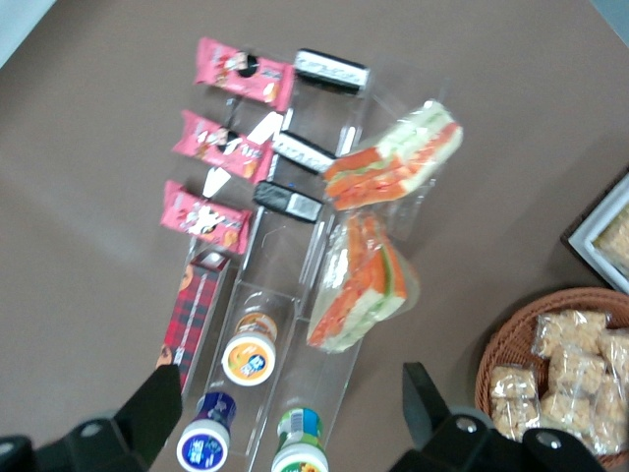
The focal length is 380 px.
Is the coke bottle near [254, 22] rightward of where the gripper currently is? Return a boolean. This photo doesn't show any coke bottle.
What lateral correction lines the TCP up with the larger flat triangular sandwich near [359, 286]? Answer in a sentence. I'd say 42 mm right.
